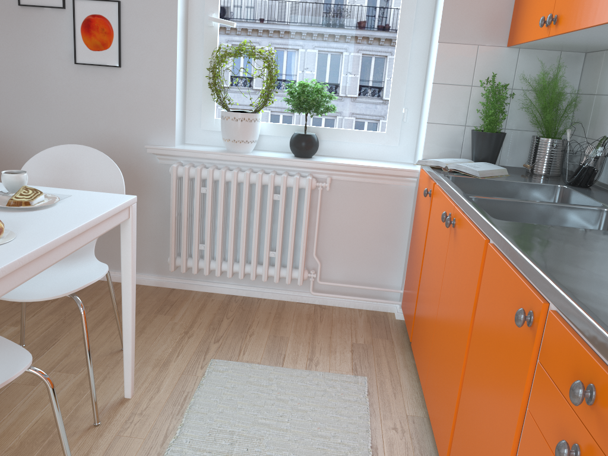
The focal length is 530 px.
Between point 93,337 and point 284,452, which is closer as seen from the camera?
point 284,452

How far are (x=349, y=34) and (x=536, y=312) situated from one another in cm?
207

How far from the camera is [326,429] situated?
1.86 meters

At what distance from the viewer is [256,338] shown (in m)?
2.50

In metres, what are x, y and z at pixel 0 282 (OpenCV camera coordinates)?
(-0.60, 0.13, 1.10)

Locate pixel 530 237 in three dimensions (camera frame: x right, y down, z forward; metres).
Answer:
(0.58, 0.04, 1.27)

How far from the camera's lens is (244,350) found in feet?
7.79

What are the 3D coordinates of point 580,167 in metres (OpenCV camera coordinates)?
(1.14, -0.21, 2.05)

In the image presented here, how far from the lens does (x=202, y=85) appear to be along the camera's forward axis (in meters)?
2.90

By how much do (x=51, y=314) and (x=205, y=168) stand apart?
1.05m

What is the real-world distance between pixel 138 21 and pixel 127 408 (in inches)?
73.5

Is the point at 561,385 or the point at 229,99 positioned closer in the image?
the point at 561,385

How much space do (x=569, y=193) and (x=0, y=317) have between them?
101 inches

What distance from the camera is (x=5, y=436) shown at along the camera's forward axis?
1718mm

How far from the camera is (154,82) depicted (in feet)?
8.98

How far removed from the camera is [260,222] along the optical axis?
9.26ft

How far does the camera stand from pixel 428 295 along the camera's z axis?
6.90 feet

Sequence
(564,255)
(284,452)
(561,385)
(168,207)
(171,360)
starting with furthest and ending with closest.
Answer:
(168,207), (171,360), (284,452), (564,255), (561,385)

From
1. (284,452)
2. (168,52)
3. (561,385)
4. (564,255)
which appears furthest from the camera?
(168,52)

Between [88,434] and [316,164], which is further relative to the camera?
[316,164]

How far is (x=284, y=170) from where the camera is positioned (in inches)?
109

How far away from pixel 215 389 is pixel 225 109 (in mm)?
1445

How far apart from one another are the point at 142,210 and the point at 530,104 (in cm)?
206
